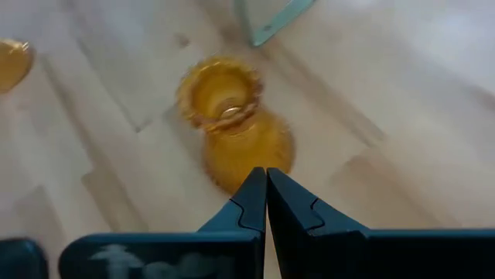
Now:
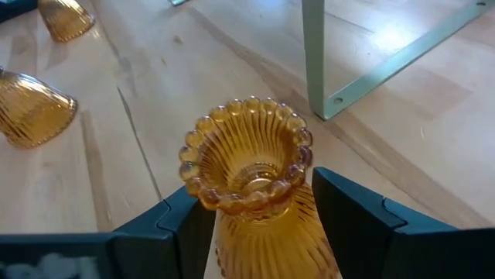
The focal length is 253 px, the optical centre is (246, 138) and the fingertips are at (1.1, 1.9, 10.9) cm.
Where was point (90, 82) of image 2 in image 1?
[37, 24]
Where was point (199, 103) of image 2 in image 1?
[150, 41]
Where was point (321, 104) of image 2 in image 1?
[251, 33]
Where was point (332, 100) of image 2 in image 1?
[262, 28]
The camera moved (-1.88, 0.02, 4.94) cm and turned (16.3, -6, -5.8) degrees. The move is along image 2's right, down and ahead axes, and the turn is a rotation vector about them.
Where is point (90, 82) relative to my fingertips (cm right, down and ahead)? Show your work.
In image 1: (37, 24)
Lens distortion: small, but there's too little parallax to triangulate reliably
Depth ≈ 28.3 cm
Right of the camera ≈ -17.7 cm
Down from the camera ≈ -6.3 cm
From the fingertips = (right, down, depth) - fingertips = (-17.7, -6.3, 28.3) - (1.1, 1.9, 10.9) = (-18.8, -8.2, 17.4) cm
Would closing now pinch that exact spot? no
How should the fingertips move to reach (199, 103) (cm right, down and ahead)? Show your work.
In image 1: (150, 41)
Lens distortion: small
Corrected for the turn = (150, 41) rotated by (-16.3, 6, 5.8) degrees = (190, 112)
Parallax in x = 190 - 199 = -9 px, too small to triangulate
Depth ≈ 22.3 cm
Right of the camera = (x - centre x) × depth / focal length = (199 - 246) × 22.3 / 253 = -4.1 cm
Down from the camera = (y - centre y) × depth / focal length = (103 - 138) × 22.3 / 253 = -3.1 cm
From the fingertips = (right, down, depth) - fingertips = (-4.1, -3.1, 22.3) - (1.1, 1.9, 10.9) = (-5.2, -5.0, 11.4) cm
Would closing now pinch that exact spot? no
